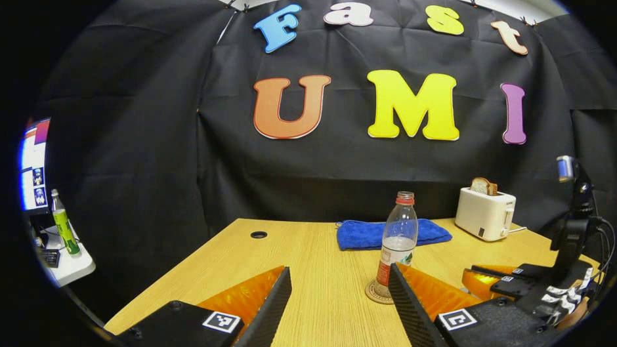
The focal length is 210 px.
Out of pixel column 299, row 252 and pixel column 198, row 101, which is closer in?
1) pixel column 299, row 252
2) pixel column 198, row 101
1) pixel column 299, row 252
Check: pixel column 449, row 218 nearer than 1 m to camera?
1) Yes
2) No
1) Yes
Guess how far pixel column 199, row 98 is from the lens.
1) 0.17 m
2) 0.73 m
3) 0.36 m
2) 0.73 m
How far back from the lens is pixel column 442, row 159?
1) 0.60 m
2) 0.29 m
1) 0.60 m
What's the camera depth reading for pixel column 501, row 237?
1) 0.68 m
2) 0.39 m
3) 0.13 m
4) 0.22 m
2) 0.39 m
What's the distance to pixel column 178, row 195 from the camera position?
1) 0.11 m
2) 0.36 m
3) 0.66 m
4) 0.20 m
3) 0.66 m
